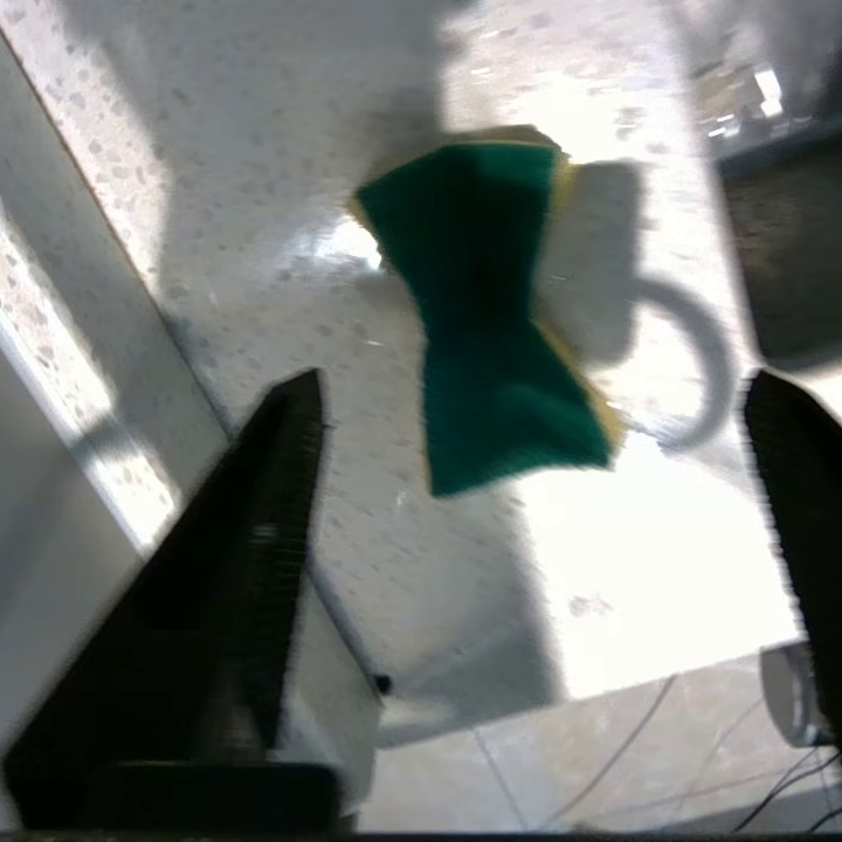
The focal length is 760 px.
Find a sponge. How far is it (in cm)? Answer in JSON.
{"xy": [484, 351], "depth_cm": 20.6}
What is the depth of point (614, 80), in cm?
19.7
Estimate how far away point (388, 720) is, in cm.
28.8
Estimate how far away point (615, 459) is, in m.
0.24
